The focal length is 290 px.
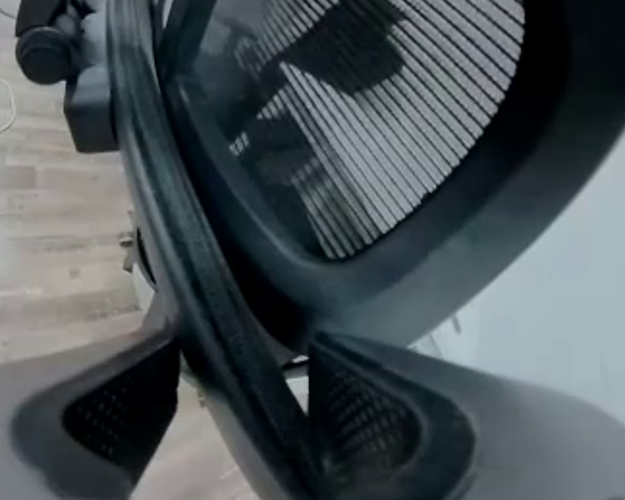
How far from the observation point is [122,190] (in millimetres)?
1027

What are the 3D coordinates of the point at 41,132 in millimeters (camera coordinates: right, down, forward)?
(-1091, -437, 786)

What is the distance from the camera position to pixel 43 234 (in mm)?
726

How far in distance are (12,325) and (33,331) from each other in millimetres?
67

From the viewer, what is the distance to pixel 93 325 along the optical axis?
78.8cm

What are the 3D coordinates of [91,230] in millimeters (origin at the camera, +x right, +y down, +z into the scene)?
(-805, -39, 876)

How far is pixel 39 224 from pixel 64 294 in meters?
0.265

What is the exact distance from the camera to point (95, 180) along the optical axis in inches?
37.00

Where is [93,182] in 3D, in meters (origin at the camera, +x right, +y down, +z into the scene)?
(-0.873, -0.242, 0.930)

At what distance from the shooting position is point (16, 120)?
69.9 centimetres

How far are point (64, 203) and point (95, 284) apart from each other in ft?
1.096

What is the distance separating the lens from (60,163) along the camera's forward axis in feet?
2.728

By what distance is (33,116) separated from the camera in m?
0.764

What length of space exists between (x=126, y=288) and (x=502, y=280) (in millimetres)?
1391

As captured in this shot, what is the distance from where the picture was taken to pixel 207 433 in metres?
0.961

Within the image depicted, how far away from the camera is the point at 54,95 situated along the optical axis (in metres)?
0.859
